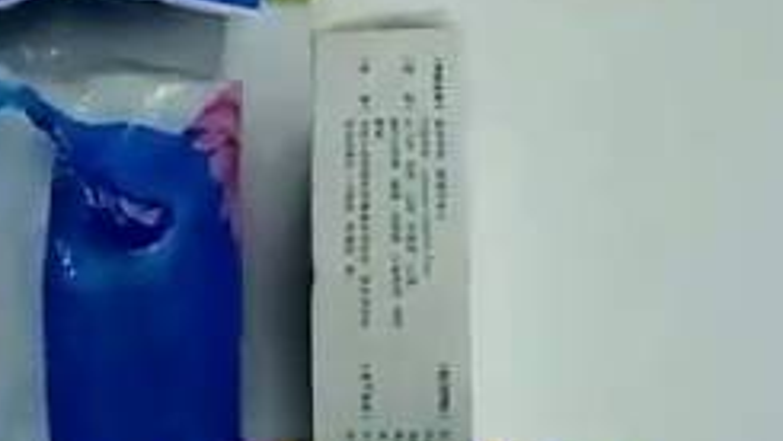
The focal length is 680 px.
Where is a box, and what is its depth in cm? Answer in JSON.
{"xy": [391, 103], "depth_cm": 12.6}
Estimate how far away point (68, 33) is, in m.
0.170
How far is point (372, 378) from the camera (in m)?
0.111
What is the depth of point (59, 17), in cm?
17.0
